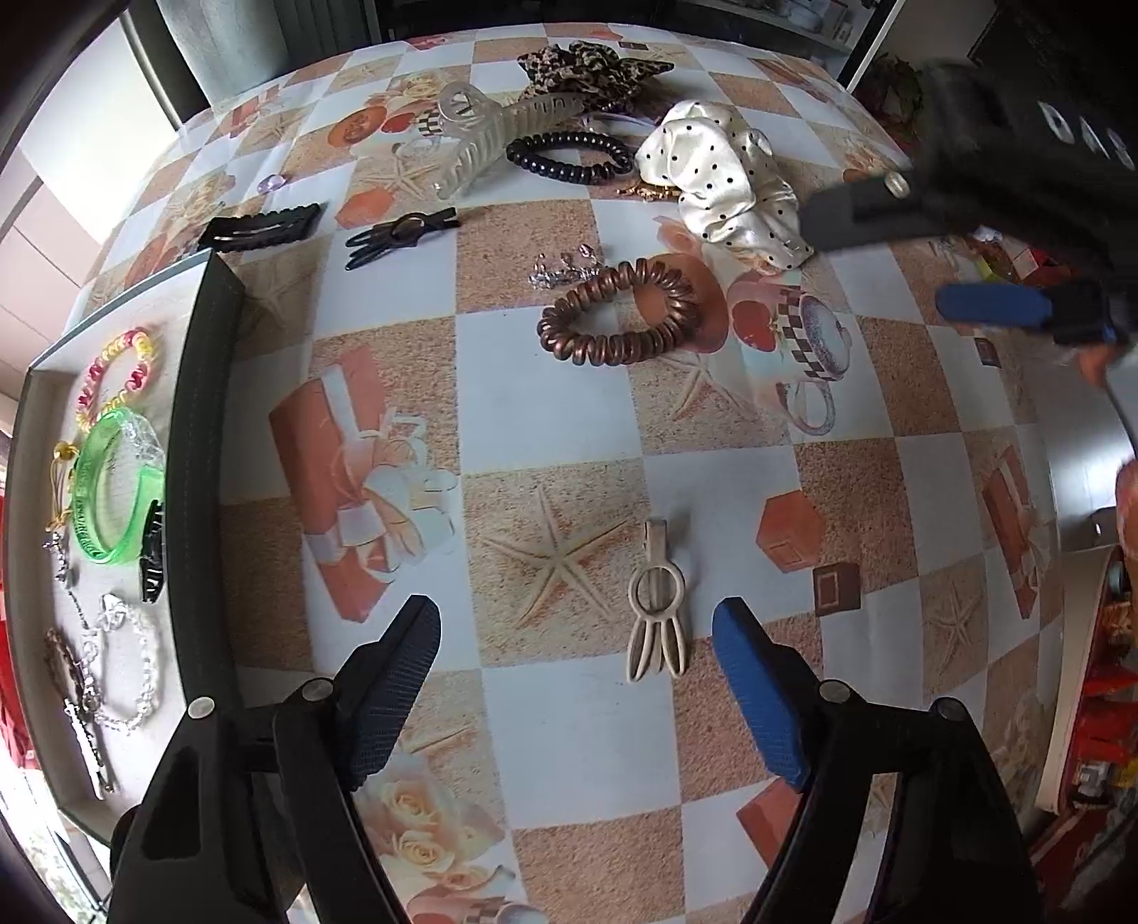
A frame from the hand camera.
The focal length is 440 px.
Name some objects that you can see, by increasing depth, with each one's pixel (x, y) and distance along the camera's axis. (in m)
white polka dot scrunchie: [735, 197]; 0.140 m
beige hair clip: [661, 628]; 0.140 m
brown spiral hair tie: [556, 336]; 0.147 m
black hair clip: [258, 231]; 0.162 m
black hair clip: [407, 230]; 0.163 m
silver hair claw clip: [570, 273]; 0.167 m
black spiral hair tie: [520, 151]; 0.174 m

